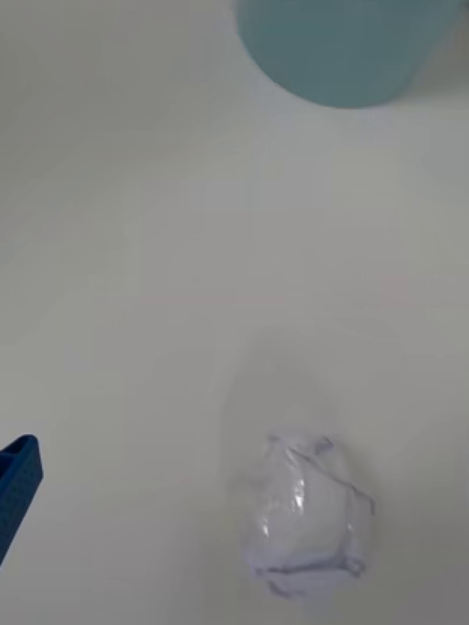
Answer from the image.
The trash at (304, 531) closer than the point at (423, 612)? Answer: yes
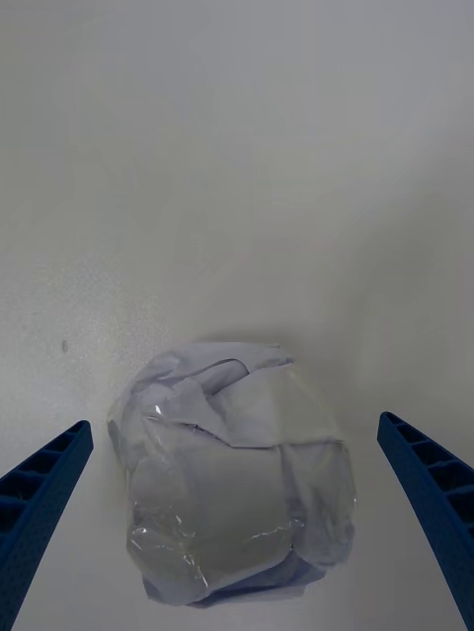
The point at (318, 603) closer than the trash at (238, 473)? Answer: no
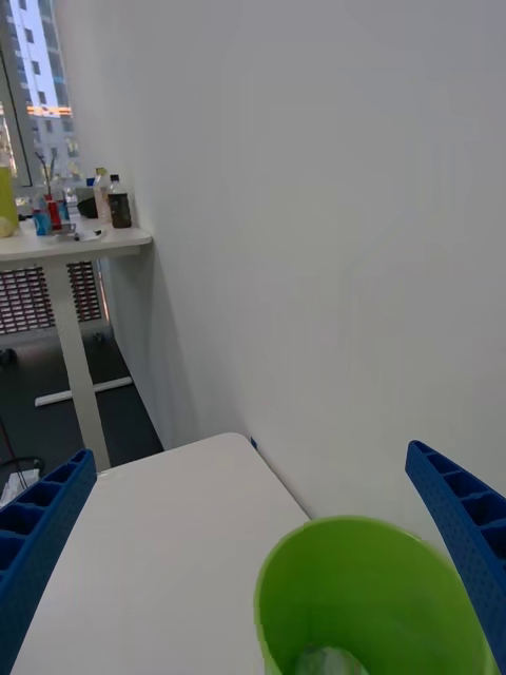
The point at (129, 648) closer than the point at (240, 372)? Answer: yes
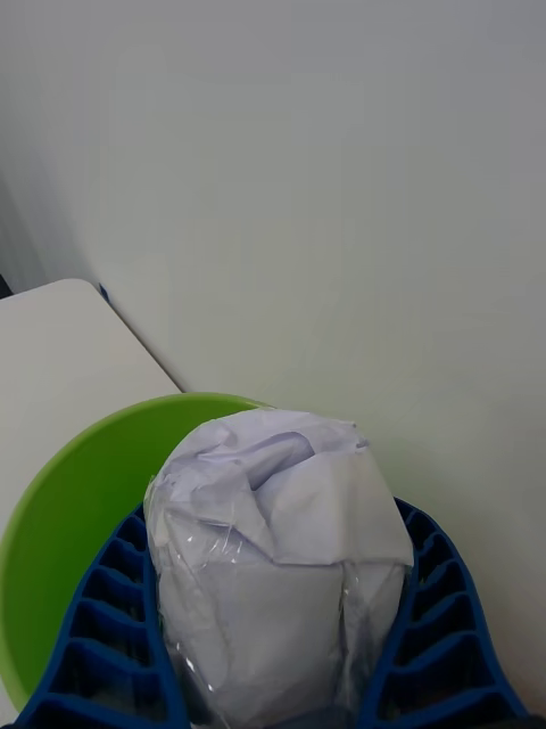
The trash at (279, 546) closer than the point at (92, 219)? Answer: yes
